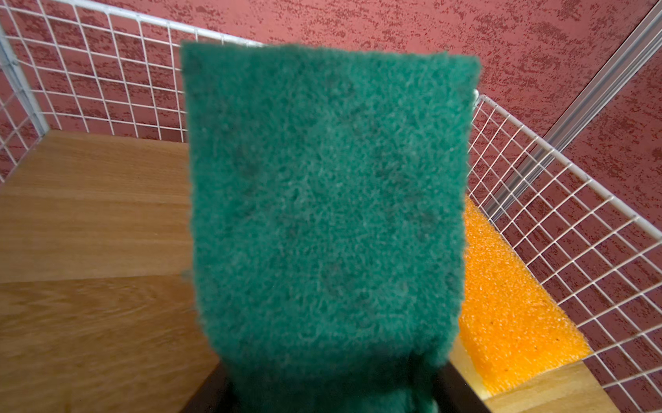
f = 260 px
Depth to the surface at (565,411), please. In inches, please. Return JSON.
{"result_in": 5.0}

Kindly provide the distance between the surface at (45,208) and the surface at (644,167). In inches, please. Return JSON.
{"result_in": 28.9}

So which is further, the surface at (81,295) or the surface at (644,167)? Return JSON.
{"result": "surface at (644,167)"}

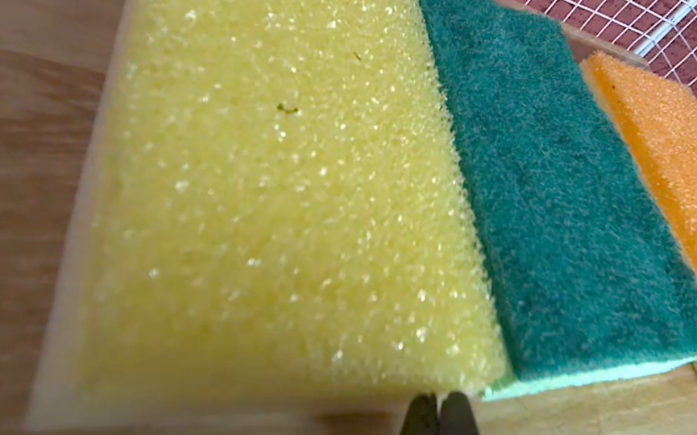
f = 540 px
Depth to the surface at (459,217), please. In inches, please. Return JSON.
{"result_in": 4.5}

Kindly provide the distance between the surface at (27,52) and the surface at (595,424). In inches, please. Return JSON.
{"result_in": 5.6}

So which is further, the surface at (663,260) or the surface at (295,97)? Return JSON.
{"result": "surface at (663,260)"}

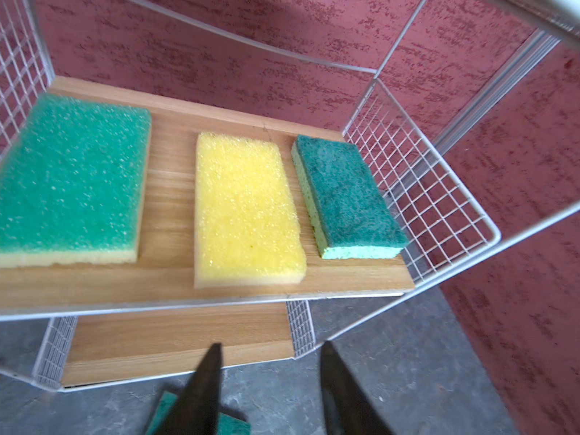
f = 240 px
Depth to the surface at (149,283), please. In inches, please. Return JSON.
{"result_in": 5.3}

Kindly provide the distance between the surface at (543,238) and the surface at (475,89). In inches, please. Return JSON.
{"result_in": 12.7}

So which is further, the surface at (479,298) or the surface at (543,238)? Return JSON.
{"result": "surface at (479,298)"}

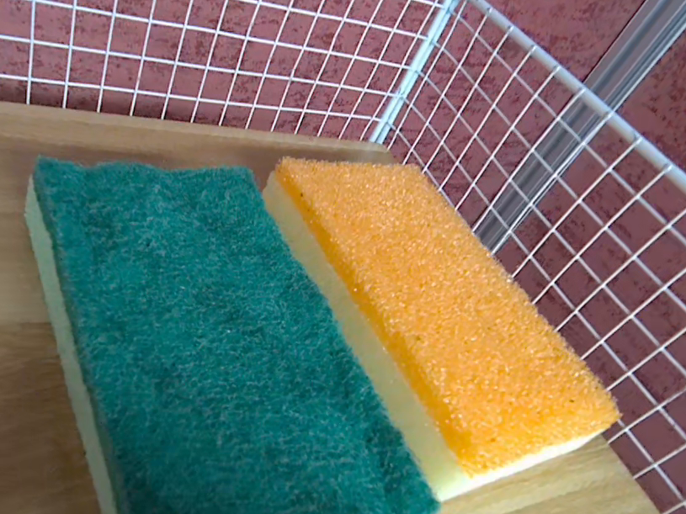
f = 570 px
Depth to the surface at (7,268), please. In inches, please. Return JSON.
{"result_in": 5.5}

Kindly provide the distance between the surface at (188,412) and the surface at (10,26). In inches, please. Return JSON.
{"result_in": 11.4}

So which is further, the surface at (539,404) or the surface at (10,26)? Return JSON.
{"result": "surface at (10,26)"}

